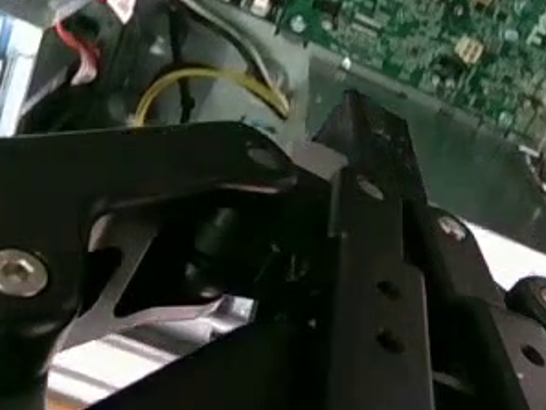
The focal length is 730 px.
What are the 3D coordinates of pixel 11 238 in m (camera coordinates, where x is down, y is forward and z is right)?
(0.004, 0.081, -0.028)

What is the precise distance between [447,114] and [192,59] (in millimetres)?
152

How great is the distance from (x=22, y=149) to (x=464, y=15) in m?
0.340

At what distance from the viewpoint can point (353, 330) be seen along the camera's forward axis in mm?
84

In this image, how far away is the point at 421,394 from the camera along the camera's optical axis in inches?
3.11

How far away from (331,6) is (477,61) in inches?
3.45

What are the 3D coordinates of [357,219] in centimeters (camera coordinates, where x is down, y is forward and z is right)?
(0.2, 11.0, 1.3)

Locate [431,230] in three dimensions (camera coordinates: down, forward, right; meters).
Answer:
(0.004, 0.123, 0.027)

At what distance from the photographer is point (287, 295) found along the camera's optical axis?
11.1 cm

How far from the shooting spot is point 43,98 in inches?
13.11

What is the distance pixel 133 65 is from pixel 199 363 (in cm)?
36.4

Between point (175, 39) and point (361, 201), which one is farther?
point (175, 39)

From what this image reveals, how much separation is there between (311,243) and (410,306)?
0.076ft

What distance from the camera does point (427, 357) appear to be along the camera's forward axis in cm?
8.6

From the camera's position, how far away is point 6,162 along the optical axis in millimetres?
92

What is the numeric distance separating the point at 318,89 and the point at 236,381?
0.310 meters

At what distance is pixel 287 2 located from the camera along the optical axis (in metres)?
0.394

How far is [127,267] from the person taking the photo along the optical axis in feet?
0.337

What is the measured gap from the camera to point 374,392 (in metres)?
0.076
